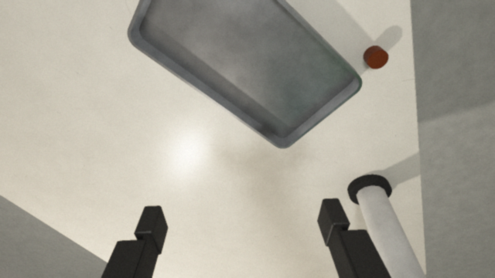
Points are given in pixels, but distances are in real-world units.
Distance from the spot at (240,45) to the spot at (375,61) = 20.5 cm
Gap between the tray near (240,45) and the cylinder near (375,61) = 1.7 cm
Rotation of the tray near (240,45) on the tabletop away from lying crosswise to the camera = 38 deg
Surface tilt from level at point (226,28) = 0 deg
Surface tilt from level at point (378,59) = 0 deg
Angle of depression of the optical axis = 52 deg
